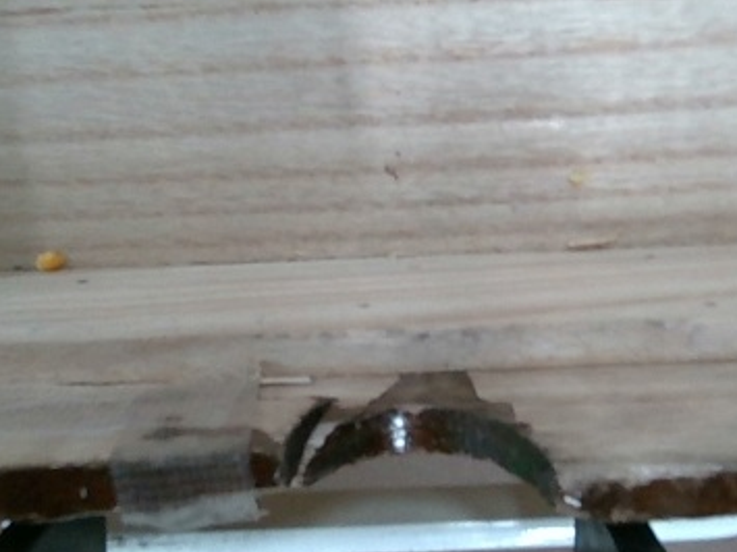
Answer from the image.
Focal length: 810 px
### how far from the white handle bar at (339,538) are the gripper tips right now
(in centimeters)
That's about 0.9 centimeters.

